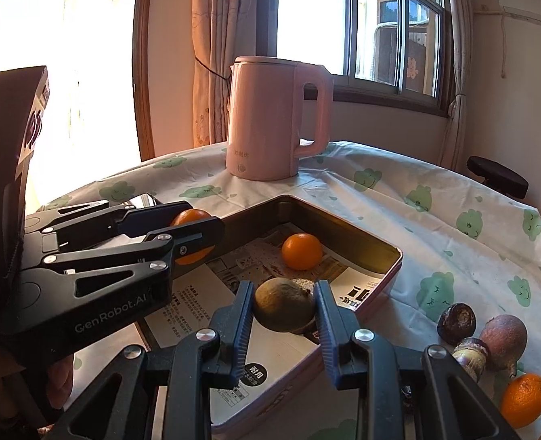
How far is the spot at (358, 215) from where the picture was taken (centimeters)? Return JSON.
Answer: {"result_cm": 32.8}
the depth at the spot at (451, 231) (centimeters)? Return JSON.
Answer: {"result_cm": 28.3}
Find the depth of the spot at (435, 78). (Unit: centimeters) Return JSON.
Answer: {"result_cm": 154.7}
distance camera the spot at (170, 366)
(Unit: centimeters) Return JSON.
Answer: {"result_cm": 6.6}
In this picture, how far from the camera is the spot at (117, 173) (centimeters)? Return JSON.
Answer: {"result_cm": 39.1}
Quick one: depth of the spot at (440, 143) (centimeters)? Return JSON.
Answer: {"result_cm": 178.4}
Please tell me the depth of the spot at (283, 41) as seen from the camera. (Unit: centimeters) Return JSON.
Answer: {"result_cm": 103.8}
